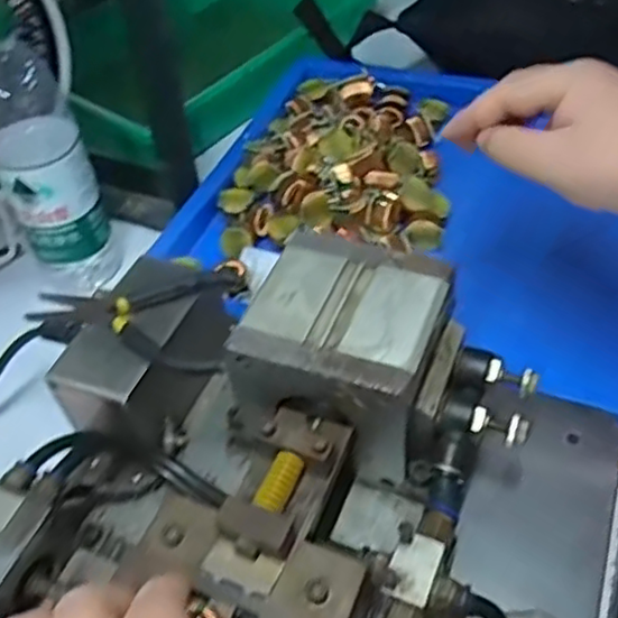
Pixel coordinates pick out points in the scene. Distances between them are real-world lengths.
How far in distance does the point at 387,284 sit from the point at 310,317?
0.144 feet

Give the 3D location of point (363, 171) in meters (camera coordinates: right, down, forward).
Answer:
(0.045, -0.114, 0.593)

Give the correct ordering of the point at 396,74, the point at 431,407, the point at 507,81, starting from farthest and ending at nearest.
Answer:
the point at 396,74, the point at 507,81, the point at 431,407

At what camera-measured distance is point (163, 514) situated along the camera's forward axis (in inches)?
13.20

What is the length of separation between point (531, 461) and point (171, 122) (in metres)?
0.38

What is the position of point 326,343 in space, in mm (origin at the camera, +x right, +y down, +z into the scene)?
(9, 17, 351)

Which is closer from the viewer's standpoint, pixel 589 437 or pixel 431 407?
pixel 431 407

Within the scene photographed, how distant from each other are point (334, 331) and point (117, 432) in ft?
0.45

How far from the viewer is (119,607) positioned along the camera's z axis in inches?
10.38

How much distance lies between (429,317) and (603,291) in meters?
0.23

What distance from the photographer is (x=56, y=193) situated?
509mm

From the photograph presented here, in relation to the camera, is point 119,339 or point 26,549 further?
point 119,339

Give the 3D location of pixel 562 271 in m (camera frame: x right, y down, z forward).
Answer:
(0.190, -0.028, 0.545)

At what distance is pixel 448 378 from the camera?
37.2 cm

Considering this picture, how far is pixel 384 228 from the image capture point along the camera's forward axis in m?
0.56

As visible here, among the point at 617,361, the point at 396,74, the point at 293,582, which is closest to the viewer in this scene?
the point at 293,582

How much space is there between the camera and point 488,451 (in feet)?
1.28

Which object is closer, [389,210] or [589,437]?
[589,437]

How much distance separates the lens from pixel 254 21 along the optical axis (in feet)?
2.96

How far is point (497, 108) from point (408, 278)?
11.1 centimetres

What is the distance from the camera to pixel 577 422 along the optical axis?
0.41 meters

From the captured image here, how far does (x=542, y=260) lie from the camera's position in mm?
555

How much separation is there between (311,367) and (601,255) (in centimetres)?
29.0
